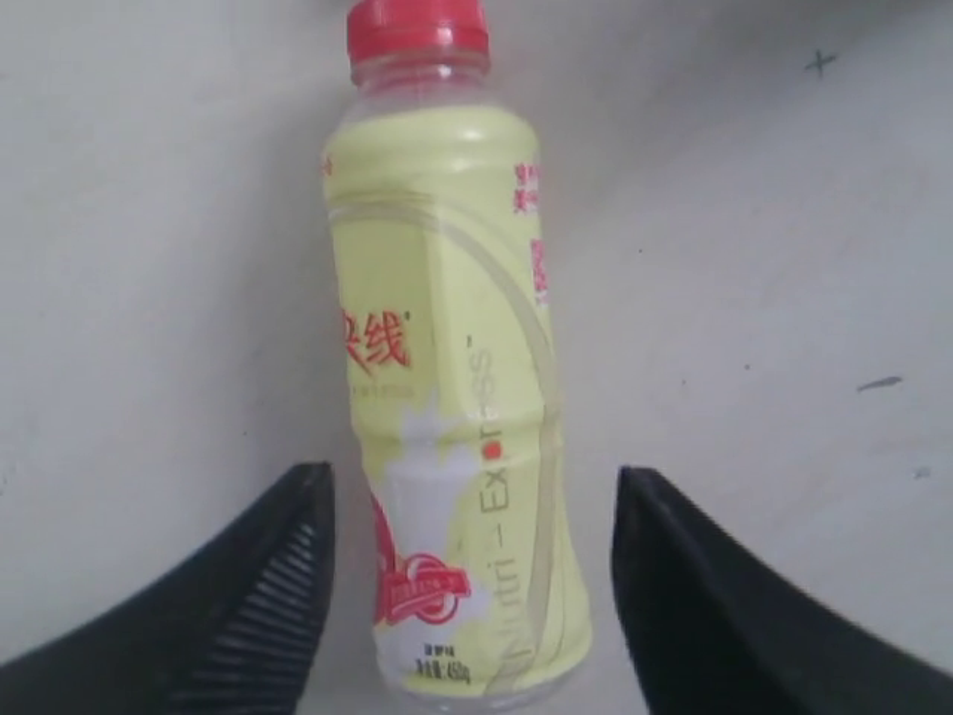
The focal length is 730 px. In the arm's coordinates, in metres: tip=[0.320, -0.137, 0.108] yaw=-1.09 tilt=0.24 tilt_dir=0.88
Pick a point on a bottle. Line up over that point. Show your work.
Bottle: at (432, 167)
Going straight down, the gripper lands at: (506, 409)
Gap right in the picture ~ -0.020 m
Gap up in the picture ~ 0.062 m
Picture right, in the arm's axes = (cos(yaw), sin(yaw)) = (cos(-1.09), sin(-1.09)) = (0.462, -0.887)
Picture up, in the arm's axes = (-sin(yaw), cos(yaw)) = (0.887, 0.462)
Move = gap right * picture right + gap up * picture up = -0.020 * (0.462, -0.887) + 0.062 * (0.887, 0.462) = (0.046, 0.046) m
Goal = tip + move = (0.320, -0.137) + (0.046, 0.046) = (0.366, -0.091) m
Length of the move = sqrt(0.046**2 + 0.046**2) = 0.065 m
Lined up to begin with (within 0.02 m)? 0.065 >= 0.02, so no
